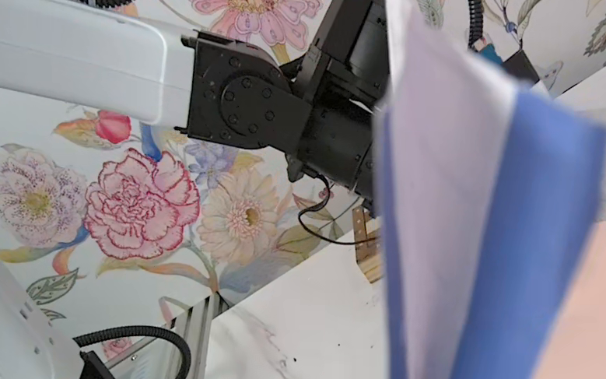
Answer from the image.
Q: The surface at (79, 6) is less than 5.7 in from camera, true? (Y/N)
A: N
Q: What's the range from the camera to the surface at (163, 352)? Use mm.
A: That's 735 mm.
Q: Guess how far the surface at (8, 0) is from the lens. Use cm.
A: The surface at (8, 0) sits about 32.4 cm away.
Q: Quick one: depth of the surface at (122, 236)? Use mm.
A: Depth: 765 mm.
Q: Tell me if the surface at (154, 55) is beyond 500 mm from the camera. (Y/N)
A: N
